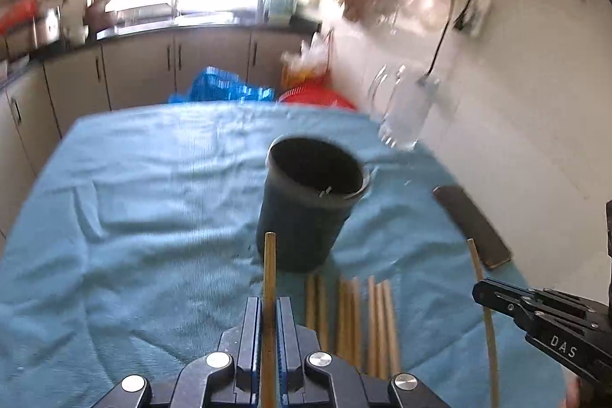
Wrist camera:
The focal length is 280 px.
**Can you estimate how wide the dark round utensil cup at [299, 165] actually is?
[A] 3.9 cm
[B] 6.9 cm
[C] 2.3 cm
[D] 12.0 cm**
B

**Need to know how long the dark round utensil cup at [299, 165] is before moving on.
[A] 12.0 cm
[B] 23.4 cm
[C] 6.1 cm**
A

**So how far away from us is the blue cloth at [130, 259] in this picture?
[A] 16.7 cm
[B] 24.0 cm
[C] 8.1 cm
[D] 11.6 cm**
B

